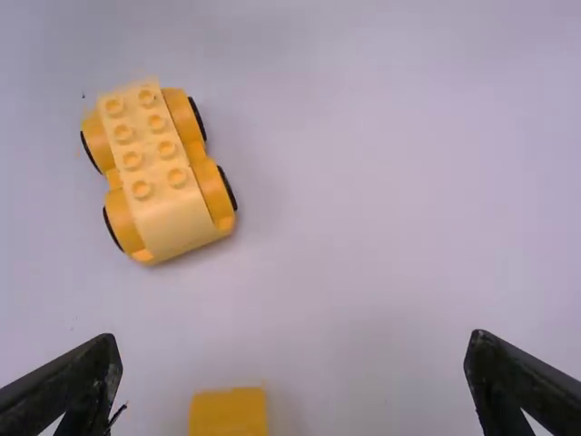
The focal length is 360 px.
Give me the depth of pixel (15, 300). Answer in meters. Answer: It's roughly 0.174 m from the lens.
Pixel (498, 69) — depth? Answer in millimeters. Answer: 248 mm or so.
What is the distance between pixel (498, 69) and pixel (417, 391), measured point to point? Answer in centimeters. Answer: Looks like 22.1 cm.
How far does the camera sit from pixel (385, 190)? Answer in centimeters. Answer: Somewhere near 20.9 cm.
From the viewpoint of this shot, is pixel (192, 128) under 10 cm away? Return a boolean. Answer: False
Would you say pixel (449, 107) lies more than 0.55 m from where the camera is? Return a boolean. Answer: False
